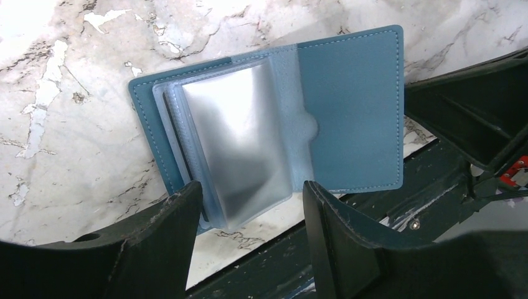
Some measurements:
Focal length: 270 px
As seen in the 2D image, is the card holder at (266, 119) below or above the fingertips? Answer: above
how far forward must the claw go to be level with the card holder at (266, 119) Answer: 0.038 meters
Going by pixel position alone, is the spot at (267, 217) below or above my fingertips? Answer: below
